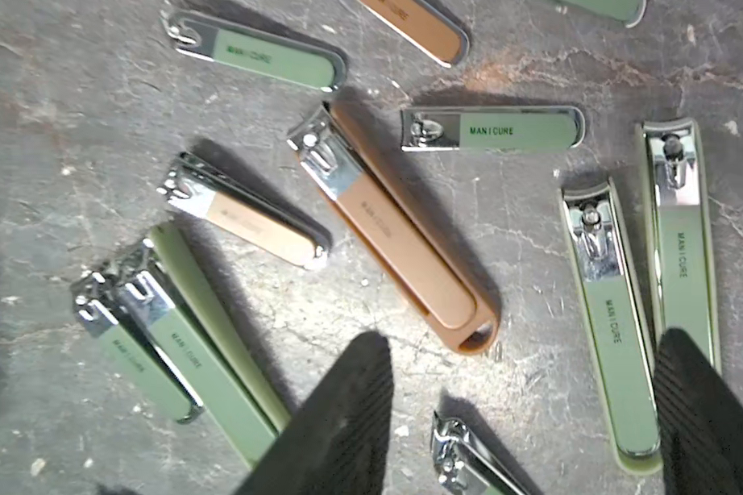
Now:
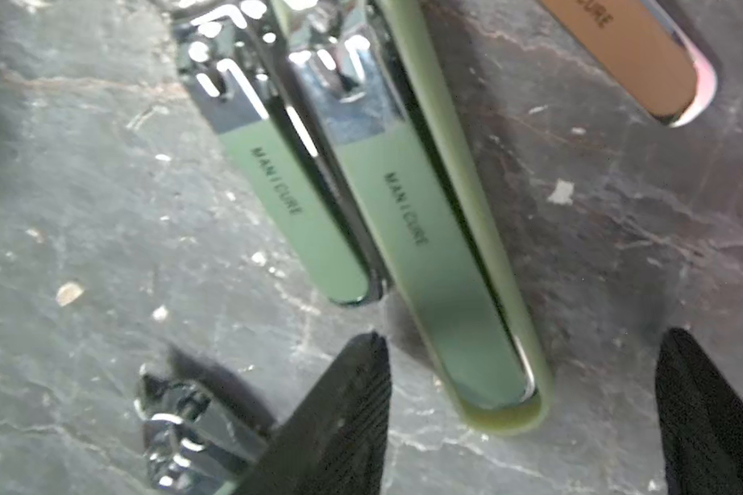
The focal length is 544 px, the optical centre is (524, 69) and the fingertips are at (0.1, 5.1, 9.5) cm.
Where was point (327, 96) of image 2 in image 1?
[137, 303]
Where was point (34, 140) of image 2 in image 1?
[14, 374]
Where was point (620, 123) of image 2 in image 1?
[295, 276]
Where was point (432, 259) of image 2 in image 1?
[206, 375]
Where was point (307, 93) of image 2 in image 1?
[130, 305]
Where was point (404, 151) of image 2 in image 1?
[177, 320]
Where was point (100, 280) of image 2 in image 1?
[54, 451]
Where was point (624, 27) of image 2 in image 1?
[269, 231]
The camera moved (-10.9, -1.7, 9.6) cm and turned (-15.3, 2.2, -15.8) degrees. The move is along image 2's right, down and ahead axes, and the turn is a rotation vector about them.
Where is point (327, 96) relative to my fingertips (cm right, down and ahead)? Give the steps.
Same point in image 1: (137, 303)
Lens distortion: small
With the camera's turn undone = (137, 303) rotated by (15.3, -2.2, 15.8) degrees = (96, 40)
Disparity in x = 96 - 327 = -231 px
Pixels from centre = 96 - 524 = -428 px
Depth = (focal length × move right - pixels from centre × move ahead) / disparity = (544 × (-10.9) - (-428) × 9.6) / (-231) = (-5929.6 - (-4108.8)) / (-231) = -1820.8 / (-231) = 7.9 cm
Right of the camera = (x - centre x) × depth / focal length = (327 - 524) × 7.9 / 544 = -2.9 cm
Down from the camera = (y - centre y) × depth / focal length = (96 - 69) × 7.9 / 544 = 0.4 cm
Offset = (right, down, depth) - fingertips = (-2.9, 0.4, 7.9) - (0.1, 5.1, 9.5) = (-3.0, -4.7, -1.6) cm
Between the fingers? no
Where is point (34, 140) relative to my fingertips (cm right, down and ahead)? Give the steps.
Same point in image 1: (14, 374)
Lens distortion: small, but non-square pixels can throw off triangulation
Depth ≈ 10.2 cm
Right of the camera = (x - centre x) × depth / focal length = (34 - 524) × 10.2 / 544 = -9.2 cm
Down from the camera = (y - centre y) × depth / focal length = (140 - 69) × 10.2 / 544 = 1.3 cm
Offset = (right, down, depth) - fingertips = (-9.2, 1.3, 10.2) - (0.1, 5.1, 9.5) = (-9.3, -3.8, 0.7) cm
Between the fingers? no
